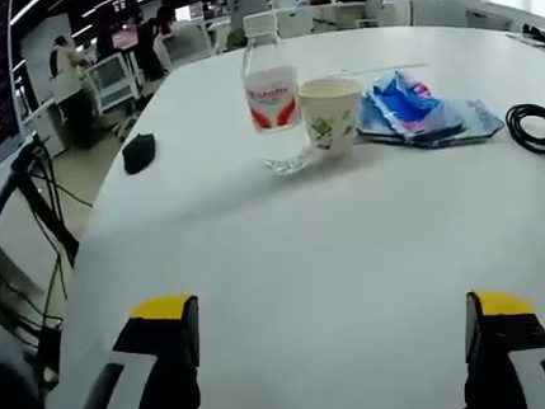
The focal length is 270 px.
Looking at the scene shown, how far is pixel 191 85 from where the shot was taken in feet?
2.27

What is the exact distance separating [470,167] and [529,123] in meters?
0.20

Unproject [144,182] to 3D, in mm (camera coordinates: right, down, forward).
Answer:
(-196, -28, 373)

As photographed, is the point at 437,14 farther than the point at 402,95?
Yes

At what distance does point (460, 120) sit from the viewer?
292 millimetres

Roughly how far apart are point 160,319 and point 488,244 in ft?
0.81

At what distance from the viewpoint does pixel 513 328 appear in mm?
57

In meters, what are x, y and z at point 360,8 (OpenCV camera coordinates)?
(0.990, -2.496, 2.624)

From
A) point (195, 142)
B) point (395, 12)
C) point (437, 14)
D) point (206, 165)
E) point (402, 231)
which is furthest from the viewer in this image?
point (395, 12)

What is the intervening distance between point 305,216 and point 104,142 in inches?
127.34

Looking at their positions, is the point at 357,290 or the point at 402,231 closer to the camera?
the point at 357,290

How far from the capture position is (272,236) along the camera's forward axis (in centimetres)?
25.0

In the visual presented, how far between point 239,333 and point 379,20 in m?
3.41

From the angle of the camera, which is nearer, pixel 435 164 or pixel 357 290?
pixel 357 290

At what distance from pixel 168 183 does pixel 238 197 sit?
122 mm

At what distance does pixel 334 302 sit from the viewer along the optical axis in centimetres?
19.0

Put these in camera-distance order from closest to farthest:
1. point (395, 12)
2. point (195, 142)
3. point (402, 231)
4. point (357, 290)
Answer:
point (357, 290) < point (402, 231) < point (195, 142) < point (395, 12)

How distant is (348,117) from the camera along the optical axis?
272 mm

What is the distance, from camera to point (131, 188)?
37.0 centimetres

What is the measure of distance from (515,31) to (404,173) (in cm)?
276.5

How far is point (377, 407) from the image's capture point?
12.7 centimetres

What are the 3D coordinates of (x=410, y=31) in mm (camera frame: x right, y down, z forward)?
(541, -721, 834)

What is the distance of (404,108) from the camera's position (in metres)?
0.32
